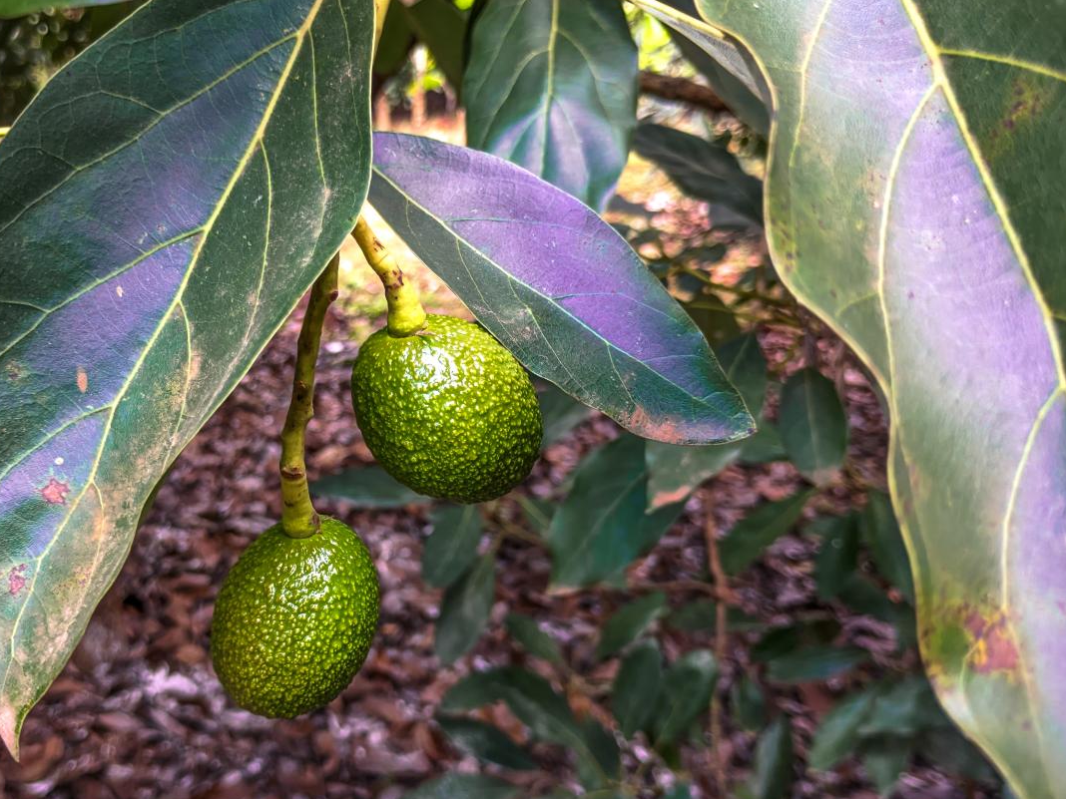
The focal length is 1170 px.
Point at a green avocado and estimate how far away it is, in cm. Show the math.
Position in the image: (295, 619)
Opposite edges: (247, 709), (344, 525)
Size in the image = √((344 − 247)² + (709 − 525)²) = 208 px
True size ≈ 5.6 cm
Depth = focal length × true size ÷ size in the image = 1170 × 5.6 ÷ 208 = 31.5 cm
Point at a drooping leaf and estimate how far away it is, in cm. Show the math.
Position in the image: (555, 287)
Opposite edges: (376, 140), (737, 438)
Size in the image = √((737 − 376)² + (438 − 140)²) = 468 px
True size ≈ 10.5 cm
Depth = focal length × true size ÷ size in the image = 1170 × 10.5 ÷ 468 = 26.2 cm
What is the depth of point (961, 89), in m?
0.214
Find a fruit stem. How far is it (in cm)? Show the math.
Position in the image: (303, 407)
Opposite edges: (289, 536), (331, 256)
Size in the image = √((331 − 289)² + (536 − 256)²) = 283 px
True size ≈ 6.8 cm
Depth = focal length × true size ÷ size in the image = 1170 × 6.8 ÷ 283 = 28.1 cm
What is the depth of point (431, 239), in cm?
26.1
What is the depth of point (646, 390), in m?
0.258
